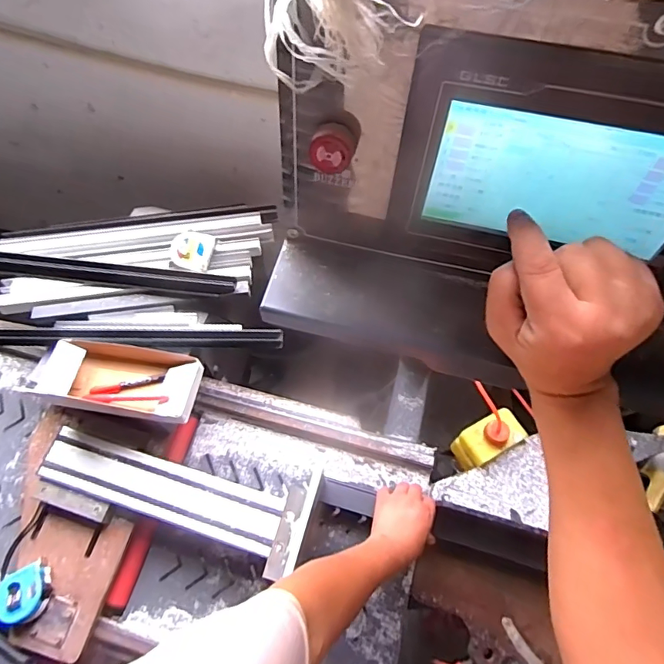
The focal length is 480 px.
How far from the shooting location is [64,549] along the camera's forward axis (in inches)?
28.19

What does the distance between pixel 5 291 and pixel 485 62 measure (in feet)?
2.73

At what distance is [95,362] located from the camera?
0.73m

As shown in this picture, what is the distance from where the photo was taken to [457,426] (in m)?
0.84

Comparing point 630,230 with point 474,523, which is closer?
point 630,230

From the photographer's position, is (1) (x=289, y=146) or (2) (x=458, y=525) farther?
(2) (x=458, y=525)

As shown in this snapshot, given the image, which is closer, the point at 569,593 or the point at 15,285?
the point at 569,593

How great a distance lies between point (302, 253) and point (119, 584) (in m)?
0.64

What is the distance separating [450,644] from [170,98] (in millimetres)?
1320

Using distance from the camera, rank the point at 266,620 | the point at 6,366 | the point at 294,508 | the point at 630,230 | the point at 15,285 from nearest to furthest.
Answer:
1. the point at 630,230
2. the point at 266,620
3. the point at 294,508
4. the point at 15,285
5. the point at 6,366

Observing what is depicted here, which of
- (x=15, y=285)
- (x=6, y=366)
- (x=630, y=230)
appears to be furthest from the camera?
(x=6, y=366)

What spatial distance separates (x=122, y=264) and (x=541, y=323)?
2.404ft

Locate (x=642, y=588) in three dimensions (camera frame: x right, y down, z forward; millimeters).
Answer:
(182, 151, 285)

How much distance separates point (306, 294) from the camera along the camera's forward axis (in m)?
0.38

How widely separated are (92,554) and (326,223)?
0.64 meters

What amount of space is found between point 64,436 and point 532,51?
2.539ft

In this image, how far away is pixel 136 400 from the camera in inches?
27.83

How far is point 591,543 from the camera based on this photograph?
0.30 metres

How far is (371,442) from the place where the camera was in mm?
790

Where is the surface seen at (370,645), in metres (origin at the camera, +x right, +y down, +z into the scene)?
(0.056, 0.450, 0.694)

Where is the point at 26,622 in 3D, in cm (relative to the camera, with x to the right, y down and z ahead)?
(-42.5, 40.2, 66.2)

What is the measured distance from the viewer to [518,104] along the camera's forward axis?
0.835 feet

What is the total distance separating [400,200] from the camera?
330mm
